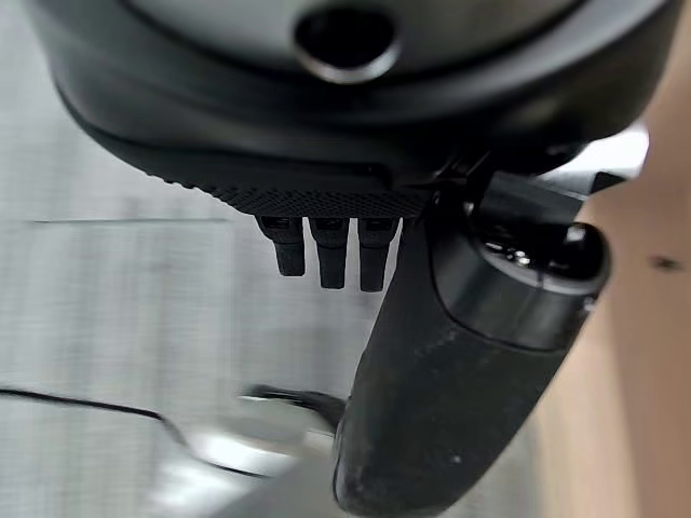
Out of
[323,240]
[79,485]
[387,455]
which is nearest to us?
[387,455]

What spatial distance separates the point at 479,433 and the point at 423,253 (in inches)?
1.57

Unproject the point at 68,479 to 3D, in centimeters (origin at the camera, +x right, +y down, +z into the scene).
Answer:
(-42.2, 30.0, 46.7)

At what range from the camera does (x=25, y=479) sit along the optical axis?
461 millimetres

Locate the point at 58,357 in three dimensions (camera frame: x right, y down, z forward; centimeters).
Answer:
(-46.3, 13.2, 50.1)

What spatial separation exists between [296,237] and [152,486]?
0.53 m

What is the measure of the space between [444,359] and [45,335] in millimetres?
676

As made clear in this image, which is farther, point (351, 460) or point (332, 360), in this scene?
point (332, 360)

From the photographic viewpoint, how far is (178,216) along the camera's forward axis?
56.7cm

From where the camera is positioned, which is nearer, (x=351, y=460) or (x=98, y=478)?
(x=351, y=460)

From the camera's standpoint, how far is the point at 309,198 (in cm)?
7.5

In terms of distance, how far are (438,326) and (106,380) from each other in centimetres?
61.7

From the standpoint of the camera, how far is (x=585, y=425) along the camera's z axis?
49.3 centimetres

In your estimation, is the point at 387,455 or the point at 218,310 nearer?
the point at 387,455

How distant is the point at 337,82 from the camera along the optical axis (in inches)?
1.79

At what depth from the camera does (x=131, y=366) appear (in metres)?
0.51

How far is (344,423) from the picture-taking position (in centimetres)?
9.4

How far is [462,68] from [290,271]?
146 mm

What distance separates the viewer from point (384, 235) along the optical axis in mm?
129

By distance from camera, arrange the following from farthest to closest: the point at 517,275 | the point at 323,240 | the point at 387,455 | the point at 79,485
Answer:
the point at 79,485
the point at 323,240
the point at 387,455
the point at 517,275

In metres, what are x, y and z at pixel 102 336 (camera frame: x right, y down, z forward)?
(-0.405, 0.101, 0.514)

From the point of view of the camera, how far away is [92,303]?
1.717 ft
